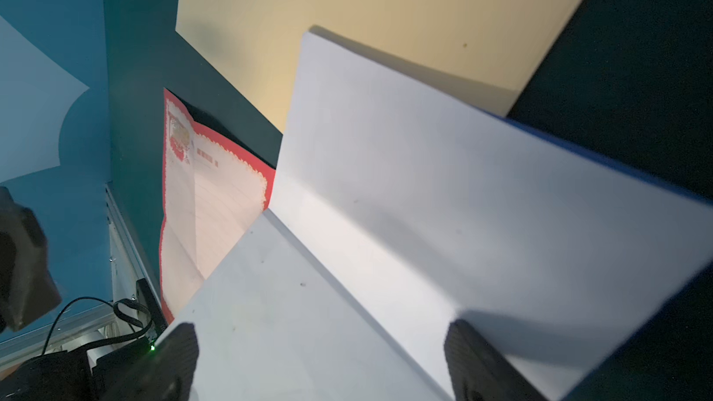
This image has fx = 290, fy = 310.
EE-frame vertical error the paper seen at 453,217 - 3.5 cm up
the paper seen at 453,217 left/right of gripper - Right
the paper seen at 453,217 forward separation from the jaw tips along the tool axis - 1.4 cm
